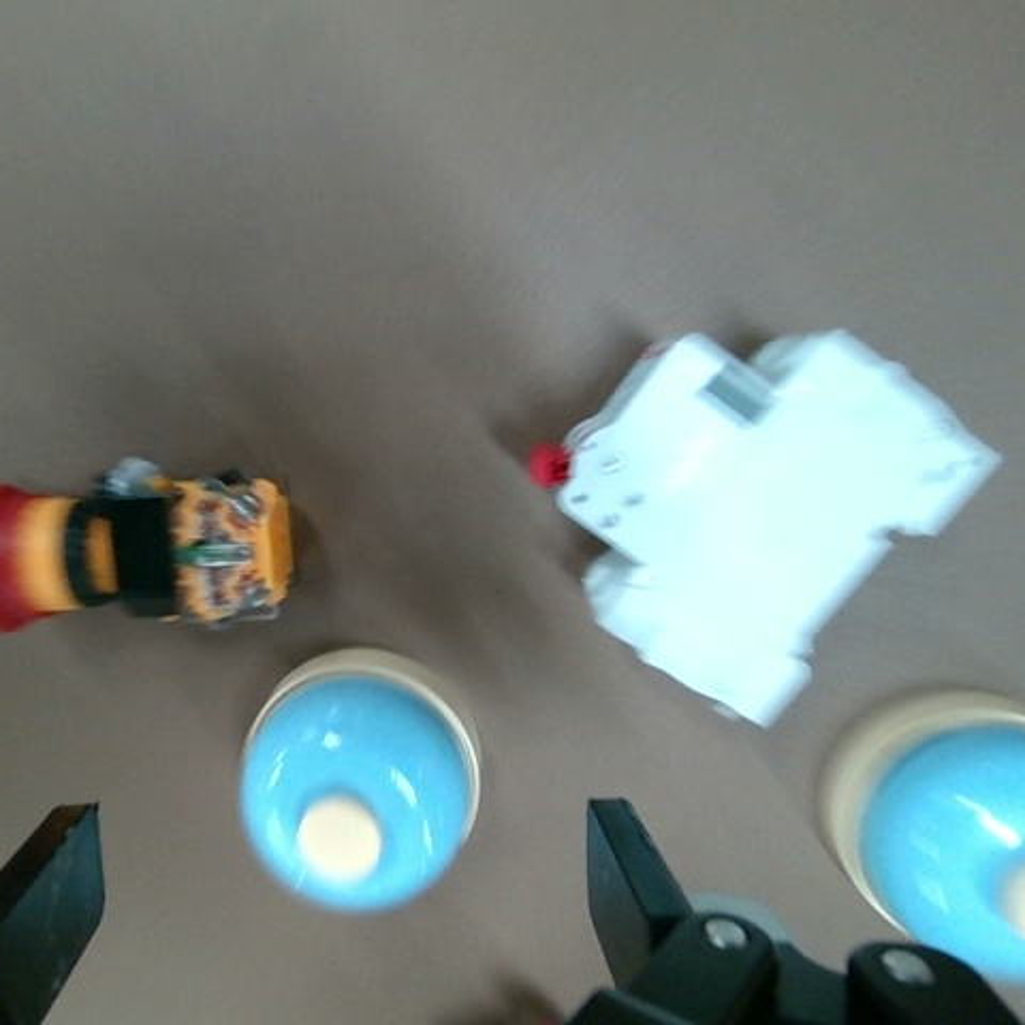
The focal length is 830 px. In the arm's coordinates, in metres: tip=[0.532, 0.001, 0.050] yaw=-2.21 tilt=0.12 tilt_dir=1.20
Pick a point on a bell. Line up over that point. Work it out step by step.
Bell: at (357, 780)
Going straight down, the gripper lands at: (365, 753)
Gap right in the image ≈ -0.002 m
Gap up in the image ≈ -0.005 m
Image right, in the arm's axes = (cos(yaw), sin(yaw)) = (cos(-2.21), sin(-2.21)) = (-0.597, -0.803)
Image up, in the arm's axes = (-sin(yaw), cos(yaw)) = (0.803, -0.597)
Move = gap right * image right + gap up * image up = -0.002 * (-0.597, -0.803) + (-0.005) * (0.803, -0.597) = (-0.003, 0.005) m
Goal = tip + move = (0.532, 0.001) + (-0.003, 0.005) = (0.529, 0.006) m
Length of the move = sqrt((-0.003)^2 + 0.005^2) = 0.006 m
Lined up before the move (within 0.02 m)? 0.006 < 0.02, so yes
